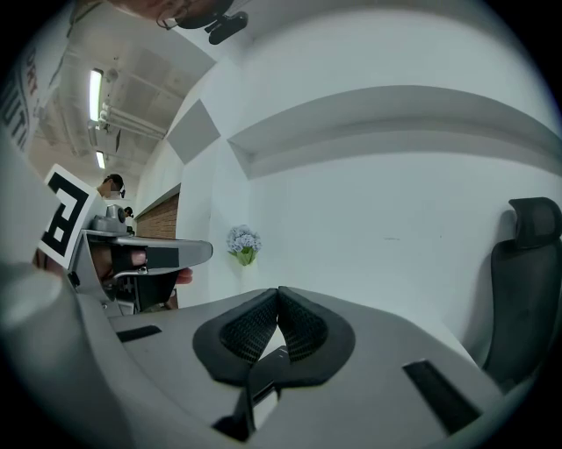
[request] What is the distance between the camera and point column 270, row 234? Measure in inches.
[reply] Estimated at 21.2 in.
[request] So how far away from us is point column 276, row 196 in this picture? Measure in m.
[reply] About 0.542 m.
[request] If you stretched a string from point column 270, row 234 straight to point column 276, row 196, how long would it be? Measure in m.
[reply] Around 0.157 m.
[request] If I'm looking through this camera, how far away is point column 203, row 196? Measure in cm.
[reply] Point column 203, row 196 sits about 49.8 cm away.
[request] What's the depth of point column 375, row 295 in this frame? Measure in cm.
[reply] About 33.4 cm from the camera.
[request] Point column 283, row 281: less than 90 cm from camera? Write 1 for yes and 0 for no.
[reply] 1
